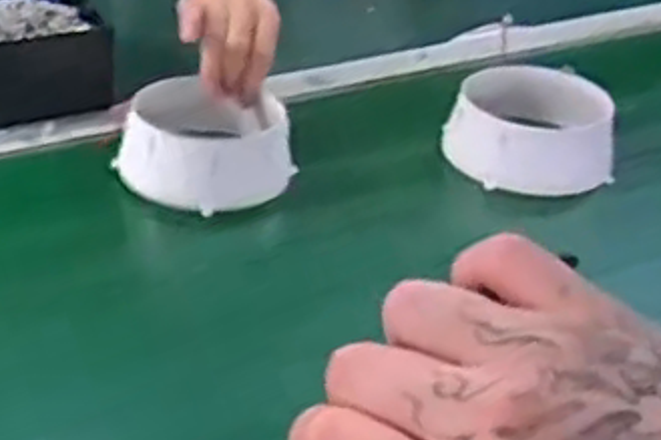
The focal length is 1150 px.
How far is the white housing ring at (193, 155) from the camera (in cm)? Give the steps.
Endpoints: (112, 164), (295, 165)
Real size: about 13.4 cm
Size in pixels = sqrt((295 - 112)^2 + (165 - 164)^2) = 183 px
Depth = focal length * real size / size in pixels = 1150 * 13.4 / 183 = 84.2 cm
